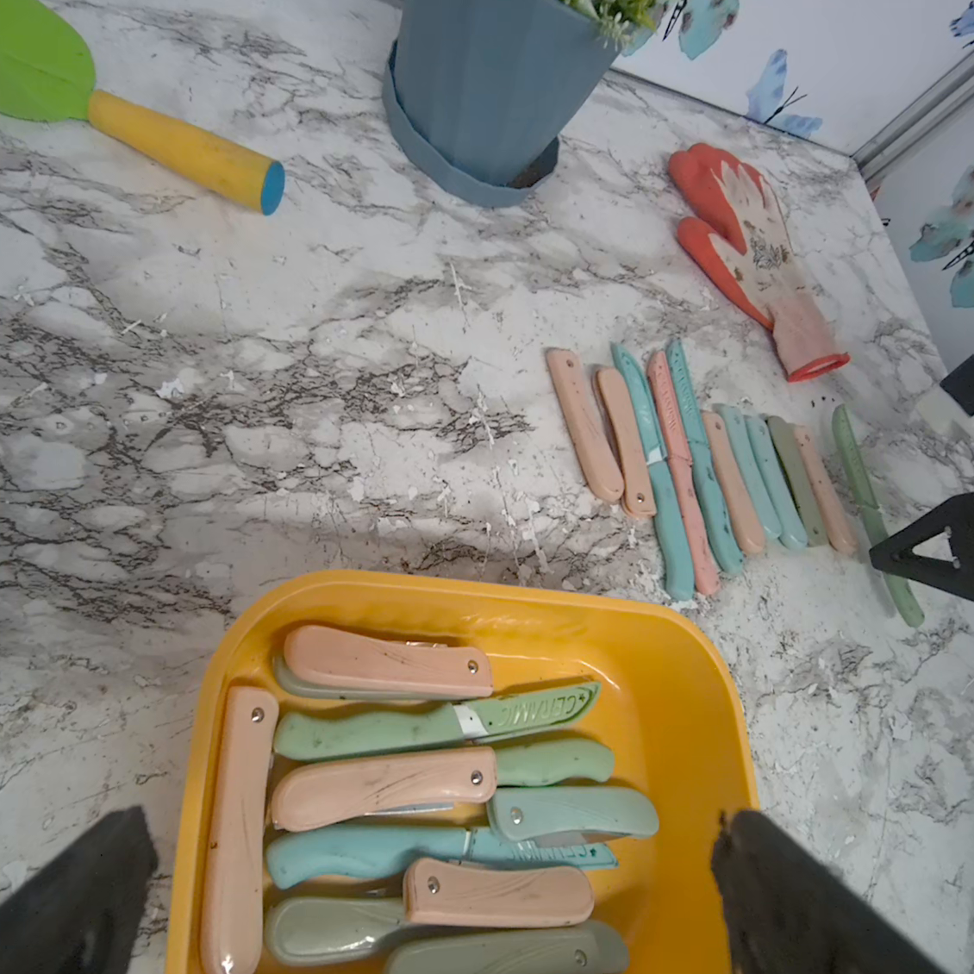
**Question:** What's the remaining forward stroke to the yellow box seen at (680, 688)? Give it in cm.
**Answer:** It's 15.3 centimeters.

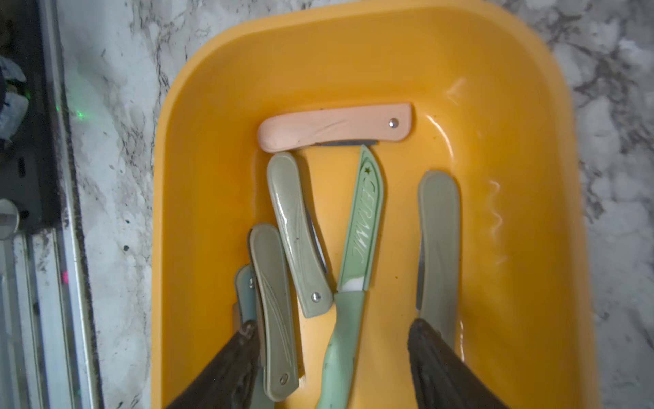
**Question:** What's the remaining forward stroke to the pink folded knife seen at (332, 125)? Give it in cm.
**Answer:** It's 8.5 centimeters.

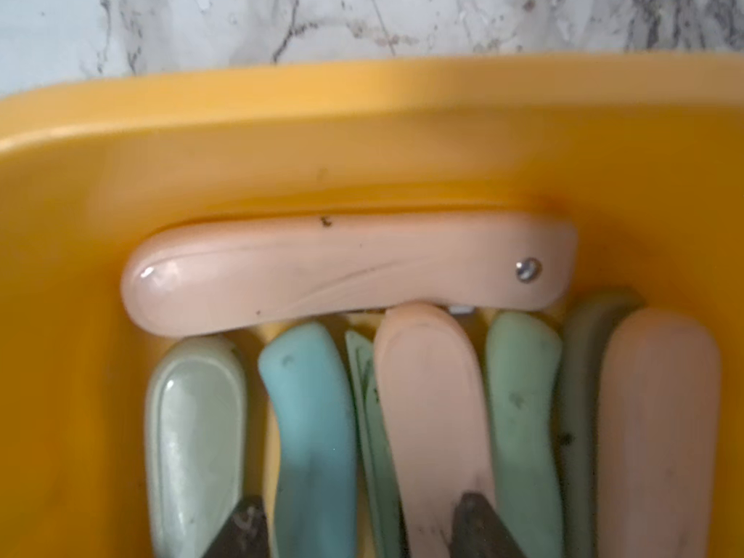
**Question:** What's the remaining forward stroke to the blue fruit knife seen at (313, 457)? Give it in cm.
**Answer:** It's 1.4 centimeters.

